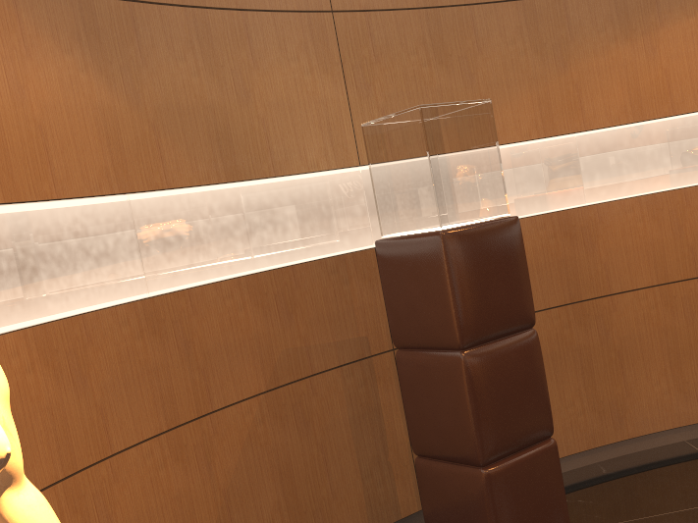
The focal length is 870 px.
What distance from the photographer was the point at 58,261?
304 cm

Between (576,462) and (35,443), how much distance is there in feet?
10.1

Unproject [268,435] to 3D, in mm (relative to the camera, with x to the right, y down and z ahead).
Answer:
(-349, 756, 3788)

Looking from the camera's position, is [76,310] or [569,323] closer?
[76,310]

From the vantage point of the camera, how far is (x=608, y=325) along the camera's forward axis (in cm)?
479

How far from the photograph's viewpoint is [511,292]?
359 centimetres

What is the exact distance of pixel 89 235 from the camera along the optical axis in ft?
10.4

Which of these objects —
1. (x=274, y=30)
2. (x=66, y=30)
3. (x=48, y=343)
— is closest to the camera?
(x=48, y=343)

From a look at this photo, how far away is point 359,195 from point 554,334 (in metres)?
1.37

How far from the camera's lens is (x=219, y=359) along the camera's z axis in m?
3.63

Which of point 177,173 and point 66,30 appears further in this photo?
point 177,173

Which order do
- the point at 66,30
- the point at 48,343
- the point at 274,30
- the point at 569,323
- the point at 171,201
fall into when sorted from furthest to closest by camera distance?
the point at 569,323, the point at 274,30, the point at 171,201, the point at 66,30, the point at 48,343

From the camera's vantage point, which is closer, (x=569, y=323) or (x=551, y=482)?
(x=551, y=482)

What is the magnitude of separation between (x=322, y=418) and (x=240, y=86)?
1537 millimetres

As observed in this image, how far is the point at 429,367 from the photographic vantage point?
3609 millimetres

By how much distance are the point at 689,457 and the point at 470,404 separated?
187 cm

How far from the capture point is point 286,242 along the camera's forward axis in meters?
3.97

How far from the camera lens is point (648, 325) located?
4.82m

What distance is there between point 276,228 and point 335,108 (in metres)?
0.69

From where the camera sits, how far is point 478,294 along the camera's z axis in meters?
3.49

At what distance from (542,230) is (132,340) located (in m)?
2.38

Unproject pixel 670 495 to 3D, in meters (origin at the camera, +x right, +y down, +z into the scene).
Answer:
(1.58, 1.15, 4.16)

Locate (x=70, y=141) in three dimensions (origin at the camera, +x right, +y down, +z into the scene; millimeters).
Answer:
(-986, -423, 3163)
